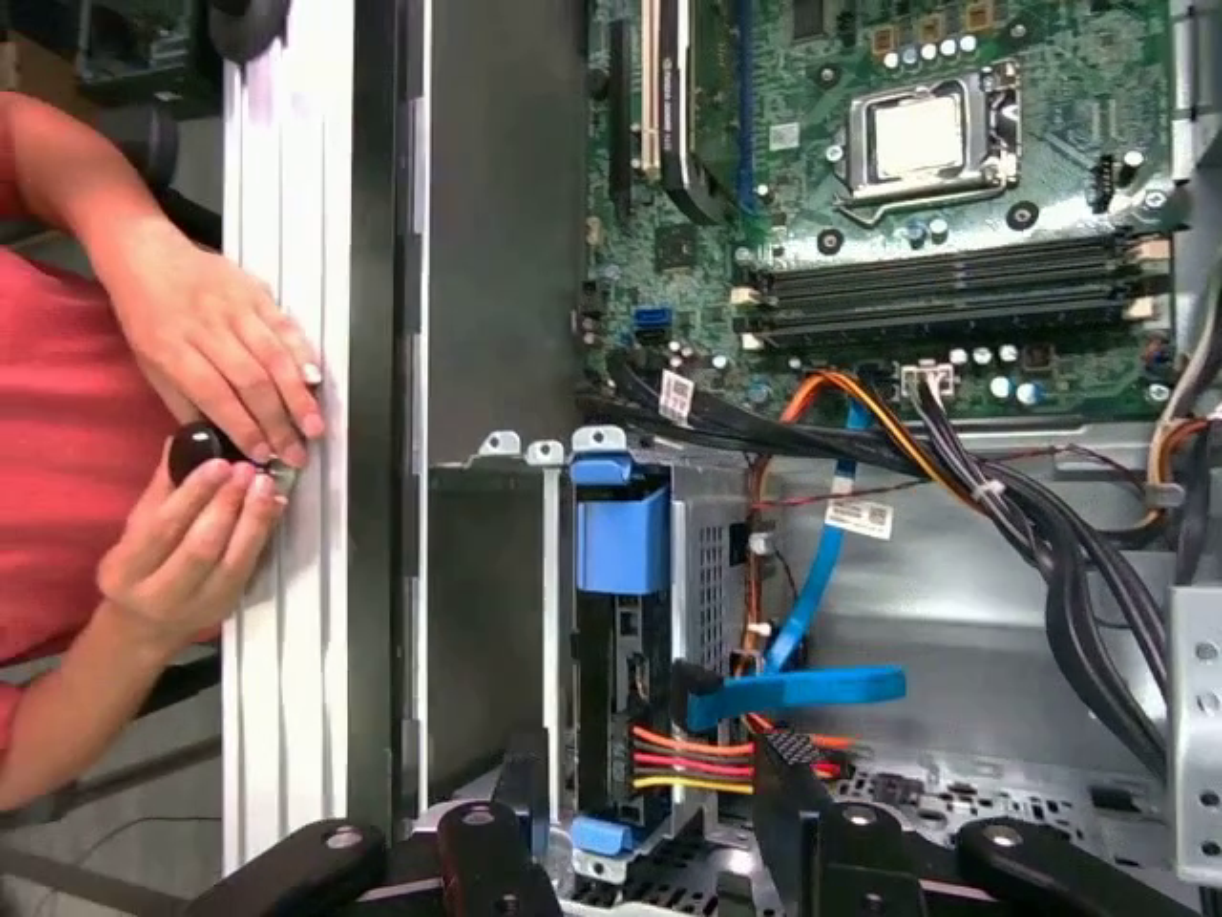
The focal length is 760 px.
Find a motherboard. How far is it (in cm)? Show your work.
Location: (892, 191)
Opposite edges: (589, 213), (1180, 213)
Span in pixels = 1180 - 589 = 591 px
Real span: about 25.0 cm
Depth = focal length * real span / span in pixels = 760 * 25.0 / 591 = 32.1 cm
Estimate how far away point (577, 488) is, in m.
0.229
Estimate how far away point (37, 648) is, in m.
0.603
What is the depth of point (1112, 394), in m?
0.287
